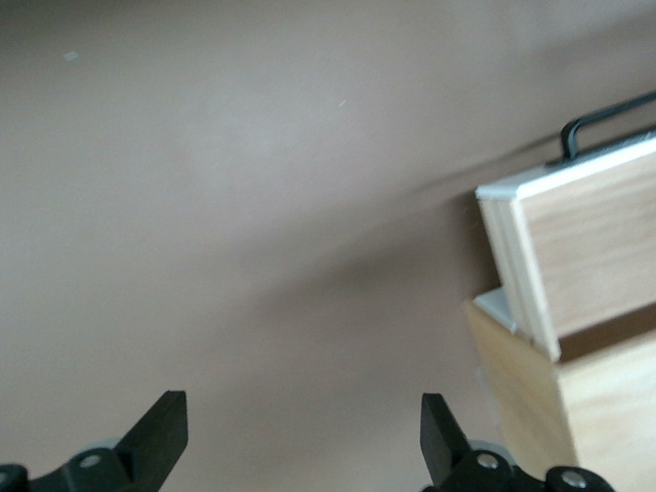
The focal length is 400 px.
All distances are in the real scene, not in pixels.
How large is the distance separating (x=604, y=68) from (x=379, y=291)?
1.272 feet

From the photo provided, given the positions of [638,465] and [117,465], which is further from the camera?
[638,465]

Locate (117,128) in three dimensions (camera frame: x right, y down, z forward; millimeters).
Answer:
(-244, -139, 450)

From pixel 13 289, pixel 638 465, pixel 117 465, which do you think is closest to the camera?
pixel 117 465

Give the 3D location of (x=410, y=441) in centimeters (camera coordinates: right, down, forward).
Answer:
(11.3, 27.2, 56.4)

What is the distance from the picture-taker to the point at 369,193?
489 millimetres

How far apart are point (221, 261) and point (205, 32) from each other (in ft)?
0.859

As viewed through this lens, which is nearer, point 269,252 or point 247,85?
point 247,85

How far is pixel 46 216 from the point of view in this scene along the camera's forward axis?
1.516 feet

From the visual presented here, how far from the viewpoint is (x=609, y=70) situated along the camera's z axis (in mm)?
481

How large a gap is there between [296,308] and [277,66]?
291 mm

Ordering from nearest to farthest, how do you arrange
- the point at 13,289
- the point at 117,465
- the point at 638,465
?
the point at 117,465, the point at 638,465, the point at 13,289

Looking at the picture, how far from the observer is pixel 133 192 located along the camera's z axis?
0.465 m

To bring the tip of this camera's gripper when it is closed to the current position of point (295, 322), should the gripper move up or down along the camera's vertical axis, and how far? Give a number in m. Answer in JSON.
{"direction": "down", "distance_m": 0.031}

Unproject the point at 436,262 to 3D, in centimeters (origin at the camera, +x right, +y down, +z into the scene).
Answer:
(13.6, 1.6, 51.5)

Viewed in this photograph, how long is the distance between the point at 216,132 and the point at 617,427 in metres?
0.499

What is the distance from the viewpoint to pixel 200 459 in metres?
0.542

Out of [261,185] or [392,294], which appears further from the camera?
[392,294]

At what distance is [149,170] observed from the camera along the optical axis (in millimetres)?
462

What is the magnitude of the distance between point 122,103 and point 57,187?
0.124 meters

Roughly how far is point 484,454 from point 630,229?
366mm

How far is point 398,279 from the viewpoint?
515 millimetres

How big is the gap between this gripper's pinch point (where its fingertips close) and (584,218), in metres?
0.329

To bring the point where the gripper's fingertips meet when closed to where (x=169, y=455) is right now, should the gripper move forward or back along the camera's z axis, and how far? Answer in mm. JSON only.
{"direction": "back", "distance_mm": 29}

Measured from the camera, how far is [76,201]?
46.2 cm

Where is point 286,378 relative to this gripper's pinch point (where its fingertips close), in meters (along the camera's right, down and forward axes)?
(-0.049, 0.109, 0.365)

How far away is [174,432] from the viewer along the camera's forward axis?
5.48 inches
